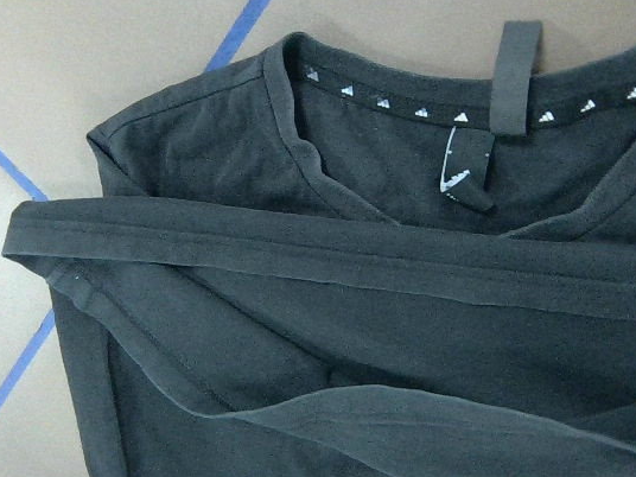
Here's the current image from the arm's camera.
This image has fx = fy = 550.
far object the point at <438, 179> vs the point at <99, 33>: point at <99, 33>
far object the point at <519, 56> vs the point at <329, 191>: point at <329, 191>
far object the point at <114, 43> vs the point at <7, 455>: point at <7, 455>
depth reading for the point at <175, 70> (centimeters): 32.2
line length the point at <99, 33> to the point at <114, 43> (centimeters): 1.2
